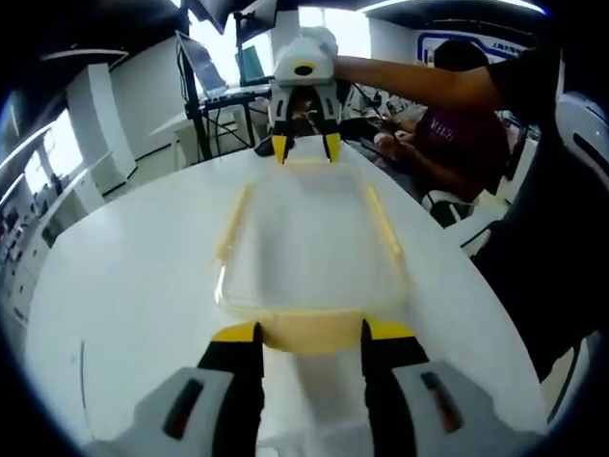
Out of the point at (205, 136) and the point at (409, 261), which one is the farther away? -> point at (205, 136)
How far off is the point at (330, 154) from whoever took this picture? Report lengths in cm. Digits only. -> 26
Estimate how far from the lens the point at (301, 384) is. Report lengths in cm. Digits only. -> 13
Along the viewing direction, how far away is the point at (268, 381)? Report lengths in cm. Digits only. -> 13
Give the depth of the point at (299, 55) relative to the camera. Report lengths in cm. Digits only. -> 18
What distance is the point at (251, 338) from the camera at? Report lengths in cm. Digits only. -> 9
